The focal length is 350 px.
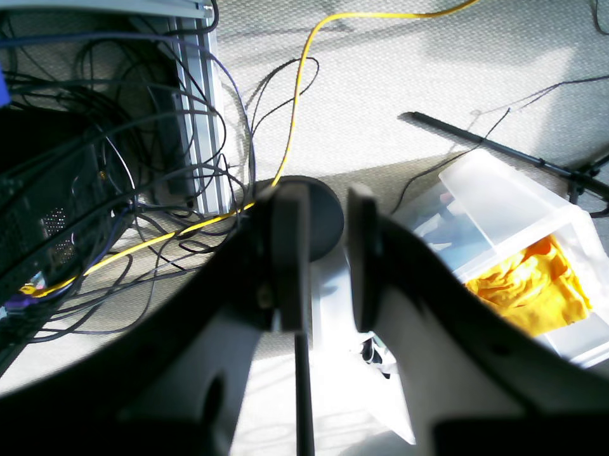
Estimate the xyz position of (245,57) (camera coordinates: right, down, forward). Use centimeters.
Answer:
(-10.4, -30.6, 63.2)

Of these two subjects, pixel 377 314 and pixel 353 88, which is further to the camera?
pixel 353 88

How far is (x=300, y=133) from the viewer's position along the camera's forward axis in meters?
0.699

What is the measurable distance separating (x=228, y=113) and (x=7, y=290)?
0.438 m

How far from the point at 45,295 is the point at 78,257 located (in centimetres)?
11.7

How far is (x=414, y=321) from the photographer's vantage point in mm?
72

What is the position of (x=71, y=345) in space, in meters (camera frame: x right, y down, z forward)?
(-0.580, 0.294, 0.898)

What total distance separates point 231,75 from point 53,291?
450mm

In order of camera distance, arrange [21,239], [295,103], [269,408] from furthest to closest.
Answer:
[269,408] → [295,103] → [21,239]

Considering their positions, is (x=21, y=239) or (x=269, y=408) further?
(x=269, y=408)

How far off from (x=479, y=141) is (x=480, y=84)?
11.2 cm

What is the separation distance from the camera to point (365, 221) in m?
0.091

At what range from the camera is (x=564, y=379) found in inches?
1.89

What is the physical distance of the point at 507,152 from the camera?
0.713 meters

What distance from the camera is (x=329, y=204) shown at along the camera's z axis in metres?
0.754

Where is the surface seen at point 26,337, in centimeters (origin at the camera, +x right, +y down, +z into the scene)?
(-35.7, 14.2, 46.6)

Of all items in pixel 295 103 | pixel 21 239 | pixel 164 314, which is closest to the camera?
pixel 164 314

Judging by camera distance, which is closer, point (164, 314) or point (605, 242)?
point (164, 314)

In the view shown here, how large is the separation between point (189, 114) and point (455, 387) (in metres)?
0.652

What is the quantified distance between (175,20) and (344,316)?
0.593 metres

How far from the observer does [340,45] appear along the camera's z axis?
619 mm

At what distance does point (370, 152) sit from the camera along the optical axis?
0.722 m

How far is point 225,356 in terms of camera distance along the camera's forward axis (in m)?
0.076
